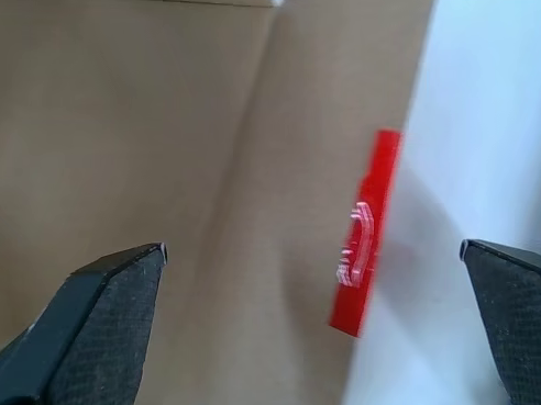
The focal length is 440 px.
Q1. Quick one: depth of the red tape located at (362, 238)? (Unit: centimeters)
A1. Its depth is about 12 centimeters.

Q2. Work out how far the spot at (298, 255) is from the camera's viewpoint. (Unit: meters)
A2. Maybe 0.13 meters.

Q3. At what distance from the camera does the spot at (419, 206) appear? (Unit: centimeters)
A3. Roughly 12 centimeters from the viewpoint.

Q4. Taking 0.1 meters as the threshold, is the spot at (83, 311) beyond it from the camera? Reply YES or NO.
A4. NO

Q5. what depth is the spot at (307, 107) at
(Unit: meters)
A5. It's 0.14 meters away.

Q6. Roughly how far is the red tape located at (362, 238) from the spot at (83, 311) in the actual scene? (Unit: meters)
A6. About 0.08 meters, straight-line.

